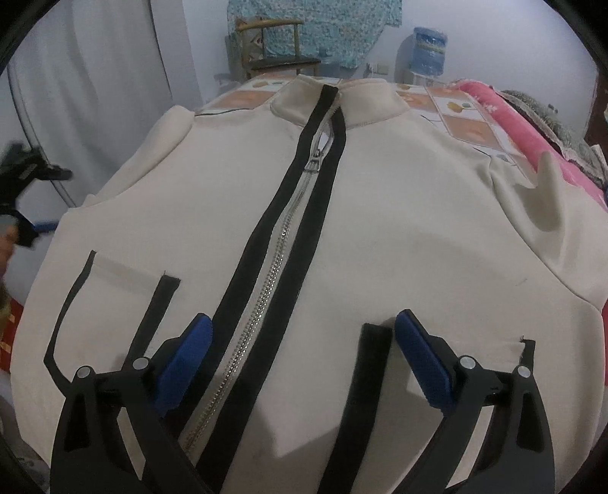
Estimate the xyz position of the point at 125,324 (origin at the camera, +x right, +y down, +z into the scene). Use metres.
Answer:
(-0.113, 0.048, 0.114)

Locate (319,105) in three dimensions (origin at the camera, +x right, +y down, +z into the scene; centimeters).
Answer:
(2.0, -15.4, 21.6)

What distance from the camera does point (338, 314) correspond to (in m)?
0.115

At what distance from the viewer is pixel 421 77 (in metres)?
1.135

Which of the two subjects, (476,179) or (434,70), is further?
(434,70)

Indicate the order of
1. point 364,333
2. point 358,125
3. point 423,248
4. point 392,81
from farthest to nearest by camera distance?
point 392,81 → point 358,125 → point 423,248 → point 364,333

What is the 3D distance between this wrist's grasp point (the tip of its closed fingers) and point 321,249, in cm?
3.9

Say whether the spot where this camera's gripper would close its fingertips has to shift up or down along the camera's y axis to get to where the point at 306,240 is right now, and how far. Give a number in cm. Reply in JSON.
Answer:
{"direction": "up", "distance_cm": 4.2}

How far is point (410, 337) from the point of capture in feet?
0.293

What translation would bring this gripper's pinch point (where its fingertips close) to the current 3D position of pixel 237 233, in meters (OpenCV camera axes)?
(-0.042, -0.047, 0.018)

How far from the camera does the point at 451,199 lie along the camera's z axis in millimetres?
156

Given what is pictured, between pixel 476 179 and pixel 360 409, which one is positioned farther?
pixel 476 179

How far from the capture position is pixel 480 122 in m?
0.271

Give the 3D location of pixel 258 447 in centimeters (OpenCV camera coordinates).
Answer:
(-1.9, 8.7, 7.5)

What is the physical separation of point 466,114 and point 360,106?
10.31 inches

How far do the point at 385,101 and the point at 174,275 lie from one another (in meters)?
0.267

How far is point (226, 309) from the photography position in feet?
0.396

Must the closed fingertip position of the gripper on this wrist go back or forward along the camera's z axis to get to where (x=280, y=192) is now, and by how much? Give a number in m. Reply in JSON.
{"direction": "forward", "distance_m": 0.040}

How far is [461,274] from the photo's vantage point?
0.389ft

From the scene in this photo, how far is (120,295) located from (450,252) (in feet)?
0.739

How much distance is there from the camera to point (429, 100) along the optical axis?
0.328 m

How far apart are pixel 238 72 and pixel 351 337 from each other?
6.819ft

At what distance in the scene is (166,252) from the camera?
14.2 centimetres

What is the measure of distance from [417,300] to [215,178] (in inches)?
6.93

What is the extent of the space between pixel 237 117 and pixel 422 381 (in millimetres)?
317

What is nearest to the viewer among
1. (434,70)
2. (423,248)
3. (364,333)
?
(364,333)

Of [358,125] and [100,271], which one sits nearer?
[100,271]
